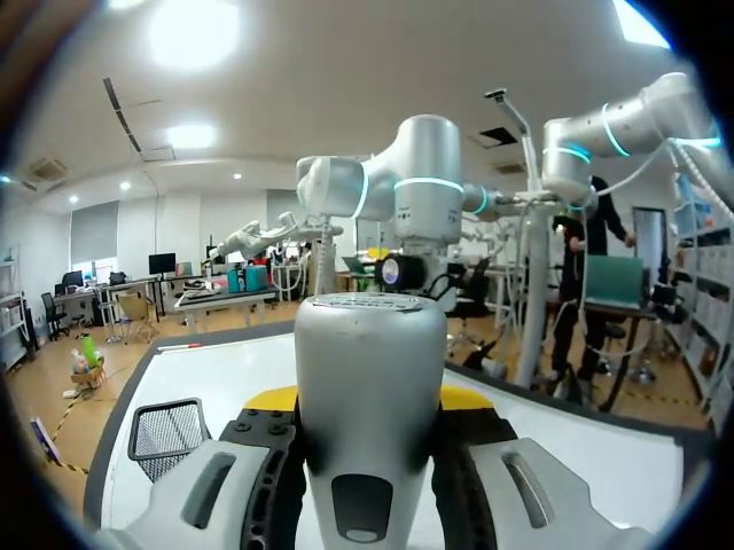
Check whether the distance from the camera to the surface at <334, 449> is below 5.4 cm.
no
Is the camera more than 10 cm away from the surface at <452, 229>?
yes
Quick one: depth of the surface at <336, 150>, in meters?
3.425 m
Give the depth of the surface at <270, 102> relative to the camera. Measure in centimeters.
189.7 cm
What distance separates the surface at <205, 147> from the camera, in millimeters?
2457 mm
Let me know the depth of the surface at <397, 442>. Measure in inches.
2.7 in
